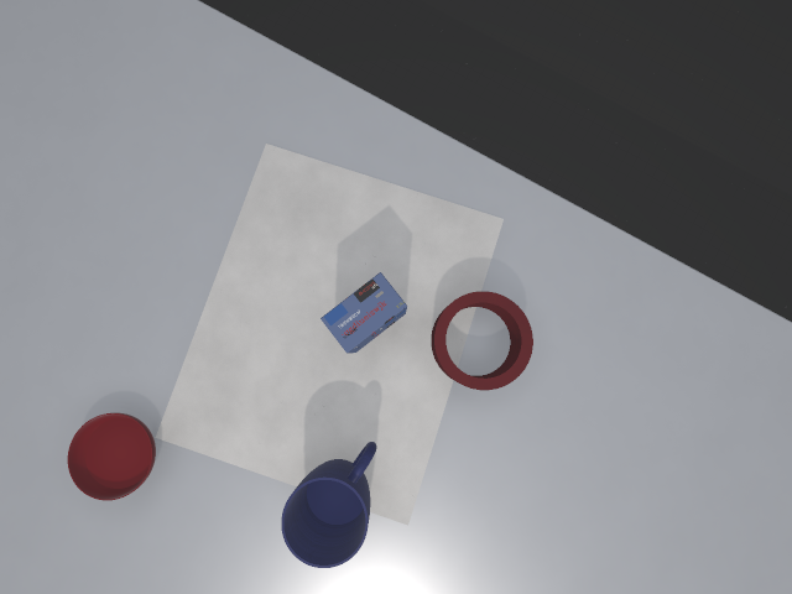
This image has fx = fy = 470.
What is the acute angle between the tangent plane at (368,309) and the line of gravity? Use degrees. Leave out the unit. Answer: 90
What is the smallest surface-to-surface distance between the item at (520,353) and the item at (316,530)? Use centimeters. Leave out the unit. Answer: 10
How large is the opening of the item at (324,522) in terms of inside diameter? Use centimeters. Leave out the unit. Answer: 7
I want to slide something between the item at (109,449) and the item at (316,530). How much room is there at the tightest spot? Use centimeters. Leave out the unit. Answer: 16
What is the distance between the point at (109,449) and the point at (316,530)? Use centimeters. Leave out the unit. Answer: 24
